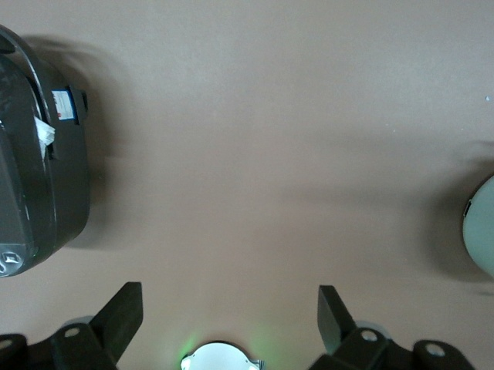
How far are the fingers' ends from the big black rice cooker at x=38, y=176? (in centimetres) Number only.
=> 41.9
